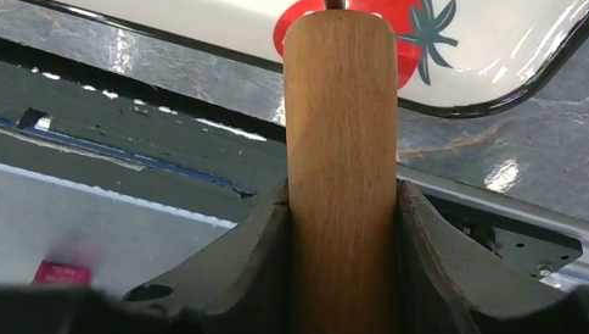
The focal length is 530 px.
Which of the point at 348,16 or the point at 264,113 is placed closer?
the point at 348,16

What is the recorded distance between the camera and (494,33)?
0.756ft

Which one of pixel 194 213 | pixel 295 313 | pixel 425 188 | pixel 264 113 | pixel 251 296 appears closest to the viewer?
pixel 251 296

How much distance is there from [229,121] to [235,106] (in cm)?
1.5

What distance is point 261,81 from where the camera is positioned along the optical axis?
291 mm

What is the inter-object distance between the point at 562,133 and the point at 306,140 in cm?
22.6

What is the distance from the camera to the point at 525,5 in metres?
0.216

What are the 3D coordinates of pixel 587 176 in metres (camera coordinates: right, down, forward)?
(0.186, 0.006, 0.316)

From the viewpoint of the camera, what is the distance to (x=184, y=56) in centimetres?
28.5

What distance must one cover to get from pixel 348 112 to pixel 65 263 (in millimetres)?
500

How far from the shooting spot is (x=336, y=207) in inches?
4.59

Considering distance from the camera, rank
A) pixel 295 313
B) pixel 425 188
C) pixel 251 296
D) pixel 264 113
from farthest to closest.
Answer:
pixel 425 188 → pixel 264 113 → pixel 295 313 → pixel 251 296

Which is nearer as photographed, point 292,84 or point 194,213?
point 292,84

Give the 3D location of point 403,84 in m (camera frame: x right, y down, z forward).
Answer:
(0.056, -0.042, 0.264)

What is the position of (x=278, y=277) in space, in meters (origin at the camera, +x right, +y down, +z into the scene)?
(-0.003, 0.023, 0.113)

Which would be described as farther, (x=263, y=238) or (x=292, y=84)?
(x=292, y=84)

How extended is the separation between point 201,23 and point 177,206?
19.3 centimetres

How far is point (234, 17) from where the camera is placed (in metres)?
0.250

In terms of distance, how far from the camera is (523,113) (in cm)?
27.9

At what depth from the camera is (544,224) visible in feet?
1.208

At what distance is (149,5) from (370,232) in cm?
18.5

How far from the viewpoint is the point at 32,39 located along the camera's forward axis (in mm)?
293

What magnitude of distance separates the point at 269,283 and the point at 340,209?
0.023 metres
